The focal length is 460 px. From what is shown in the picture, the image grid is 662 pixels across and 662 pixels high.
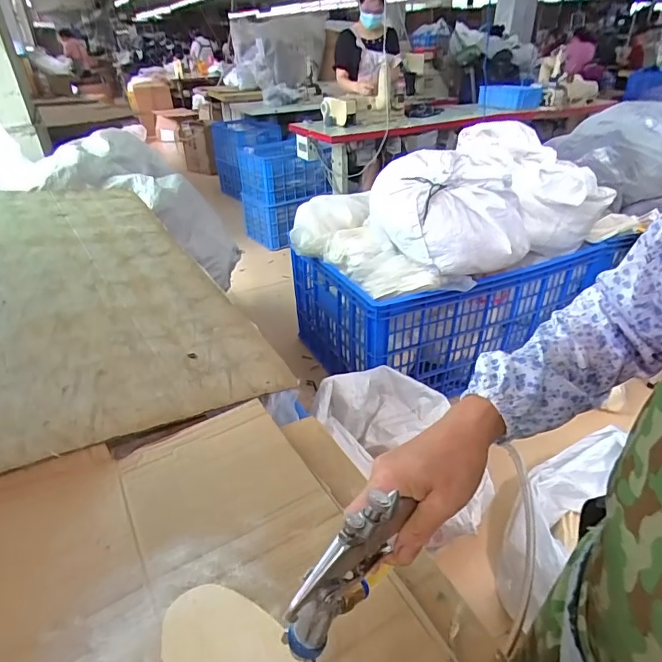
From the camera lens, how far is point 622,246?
171.6 centimetres

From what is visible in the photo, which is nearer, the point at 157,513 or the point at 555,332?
the point at 555,332

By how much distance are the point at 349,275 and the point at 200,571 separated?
3.691ft

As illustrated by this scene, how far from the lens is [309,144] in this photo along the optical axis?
7.868ft

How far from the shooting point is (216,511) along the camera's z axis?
0.497 metres

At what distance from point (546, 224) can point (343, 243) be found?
68.8 cm

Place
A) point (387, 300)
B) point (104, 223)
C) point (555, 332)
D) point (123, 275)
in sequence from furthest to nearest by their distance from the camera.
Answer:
point (387, 300), point (104, 223), point (123, 275), point (555, 332)

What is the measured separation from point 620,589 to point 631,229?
1.789m

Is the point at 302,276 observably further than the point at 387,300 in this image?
Yes

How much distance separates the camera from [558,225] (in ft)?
5.100

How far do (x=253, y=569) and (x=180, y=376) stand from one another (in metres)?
0.342

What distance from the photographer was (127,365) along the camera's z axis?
2.235ft

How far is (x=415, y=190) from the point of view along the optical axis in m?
1.394

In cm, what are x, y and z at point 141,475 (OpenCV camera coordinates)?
(-22.2, 17.0, 53.8)

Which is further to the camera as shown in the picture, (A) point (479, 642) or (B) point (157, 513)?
(B) point (157, 513)

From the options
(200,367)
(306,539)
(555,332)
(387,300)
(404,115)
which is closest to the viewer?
(555,332)

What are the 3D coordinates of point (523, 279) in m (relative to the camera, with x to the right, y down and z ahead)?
(0.649, -0.174, 1.549)

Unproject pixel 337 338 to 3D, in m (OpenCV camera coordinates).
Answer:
(0.024, 0.026, 1.685)

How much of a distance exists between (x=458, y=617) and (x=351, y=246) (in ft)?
3.926

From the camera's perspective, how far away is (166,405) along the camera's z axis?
63.6 centimetres

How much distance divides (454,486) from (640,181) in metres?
2.082

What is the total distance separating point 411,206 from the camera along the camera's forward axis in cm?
136.7

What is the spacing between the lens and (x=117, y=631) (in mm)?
395
